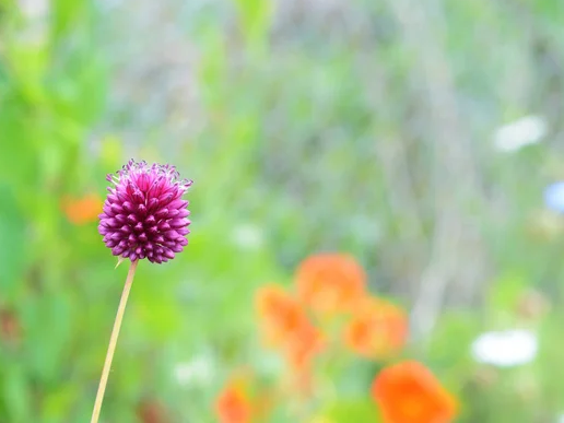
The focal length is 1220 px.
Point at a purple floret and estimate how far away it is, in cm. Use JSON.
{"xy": [145, 212], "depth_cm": 33.4}
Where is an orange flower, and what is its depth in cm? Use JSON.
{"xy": [330, 282], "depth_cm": 78.2}
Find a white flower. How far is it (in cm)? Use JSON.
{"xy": [505, 348], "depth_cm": 77.7}
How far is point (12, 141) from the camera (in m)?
0.537
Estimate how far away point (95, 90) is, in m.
0.561
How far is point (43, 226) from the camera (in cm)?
59.1
